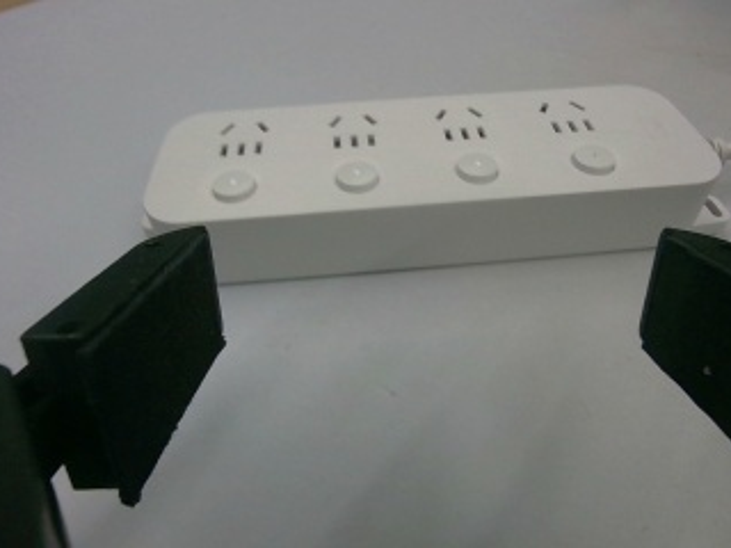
farther object (the spot at pixel (672, 309) | the spot at pixel (494, 295)) - The spot at pixel (494, 295).
farther object (the spot at pixel (451, 455) | the spot at pixel (311, 197)) - The spot at pixel (311, 197).
farther object (the spot at pixel (307, 122) | the spot at pixel (617, 320)) - The spot at pixel (307, 122).
